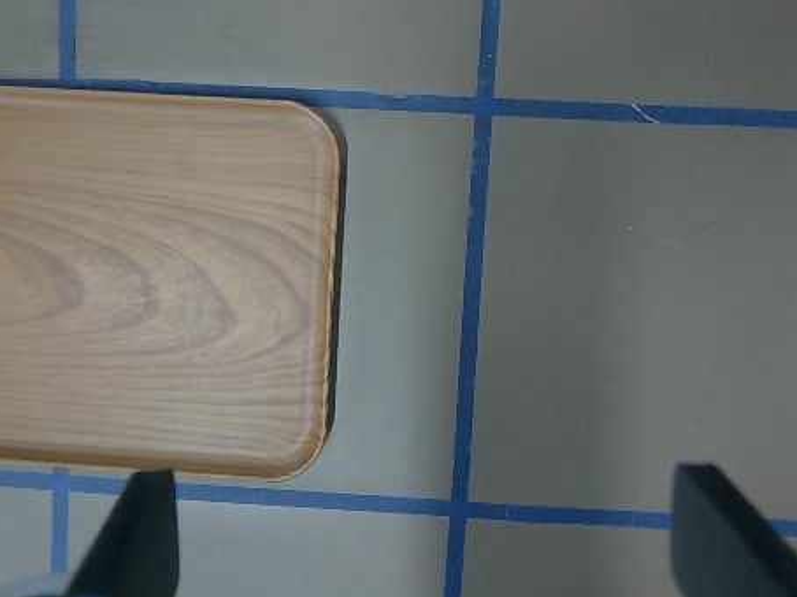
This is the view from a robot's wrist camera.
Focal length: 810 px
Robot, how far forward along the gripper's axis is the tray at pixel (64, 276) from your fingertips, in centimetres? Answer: The approach-axis offset between the TCP and the tray at pixel (64, 276) is 32.5 centimetres.
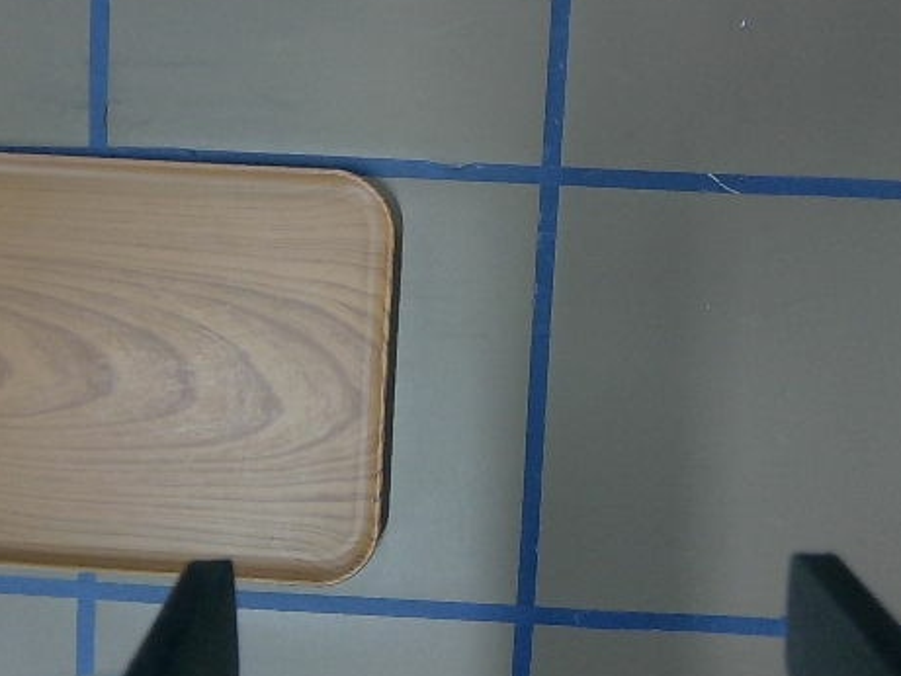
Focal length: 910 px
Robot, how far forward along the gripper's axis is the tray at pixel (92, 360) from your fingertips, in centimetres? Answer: The approach-axis offset between the TCP and the tray at pixel (92, 360) is 33.2 centimetres.
